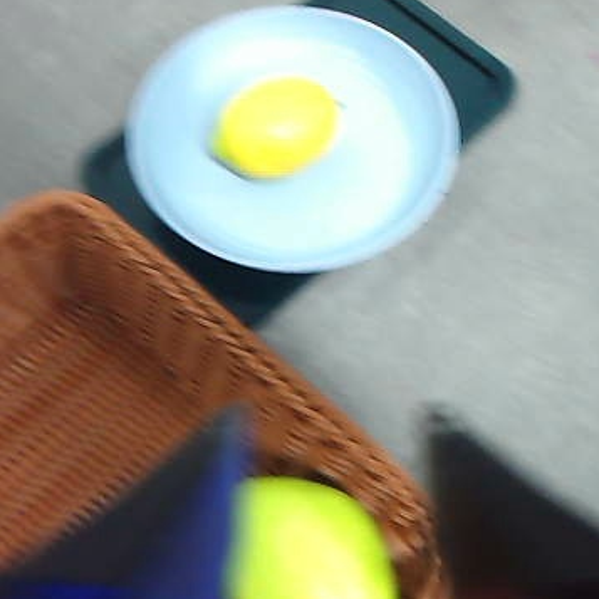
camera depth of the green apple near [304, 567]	30.8 cm
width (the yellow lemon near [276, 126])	7.5 cm
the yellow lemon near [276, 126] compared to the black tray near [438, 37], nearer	The yellow lemon
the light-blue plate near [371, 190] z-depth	48.1 cm
